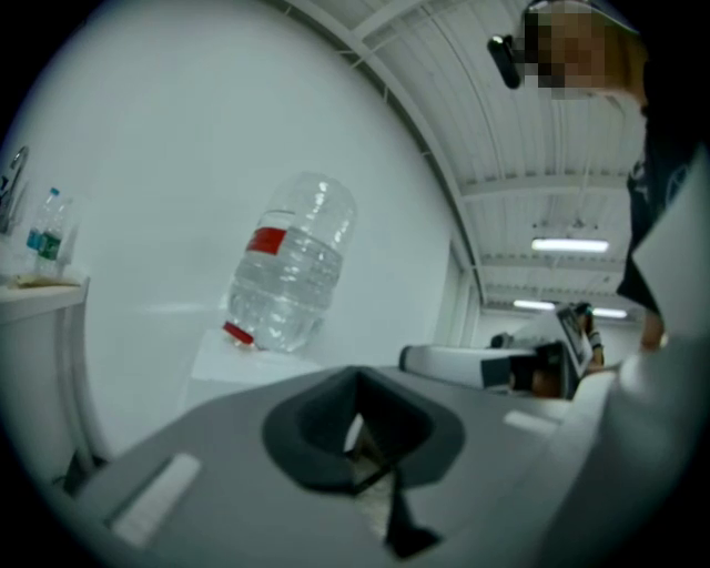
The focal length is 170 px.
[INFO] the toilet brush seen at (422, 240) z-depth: Toilet brush not found
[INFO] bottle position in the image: (291, 267)
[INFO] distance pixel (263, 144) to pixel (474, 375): 0.849m
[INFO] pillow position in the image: Can't see any pillow
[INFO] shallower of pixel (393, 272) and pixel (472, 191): Pixel (393, 272)
